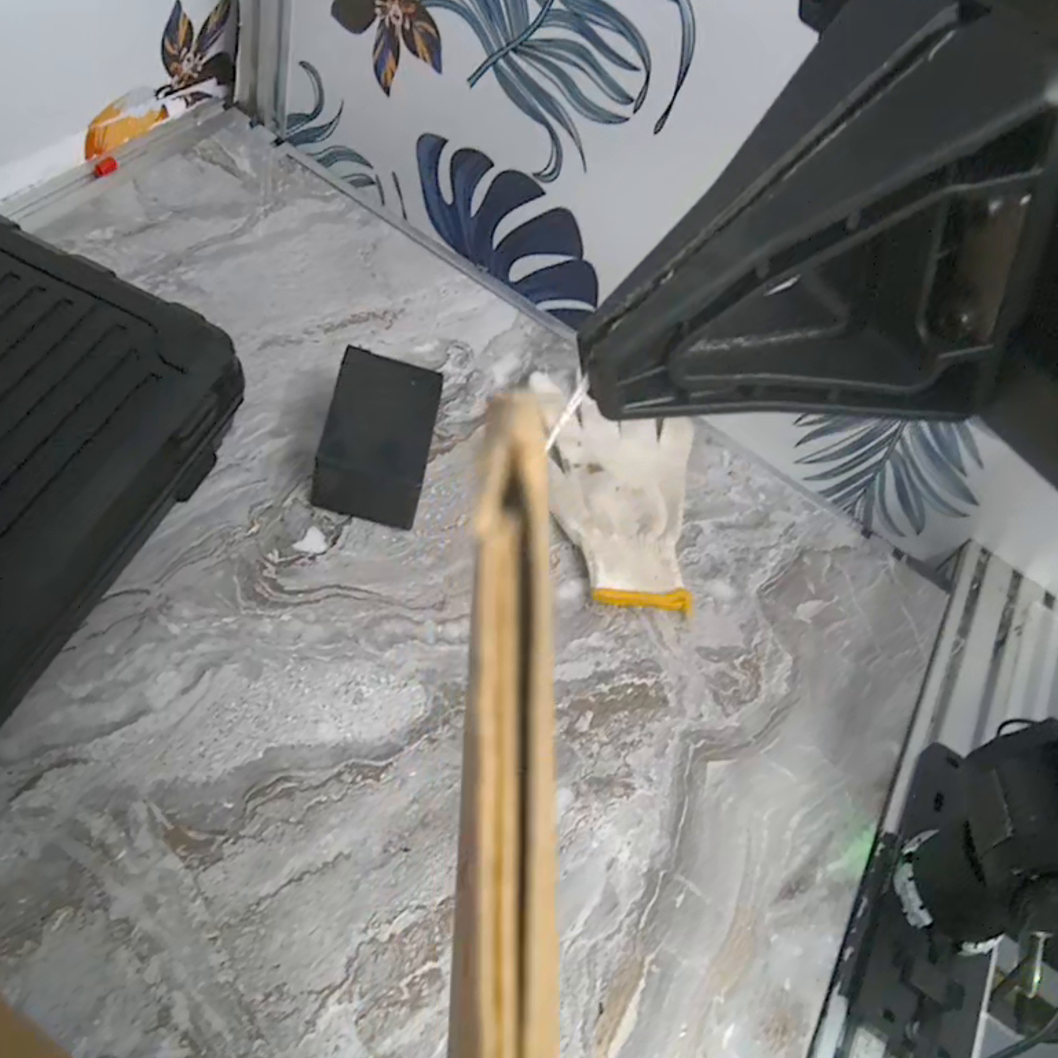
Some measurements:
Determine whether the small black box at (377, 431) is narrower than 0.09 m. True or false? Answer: true
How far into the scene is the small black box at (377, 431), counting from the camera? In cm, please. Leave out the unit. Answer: 61.0
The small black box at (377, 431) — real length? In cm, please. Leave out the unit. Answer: 11.1
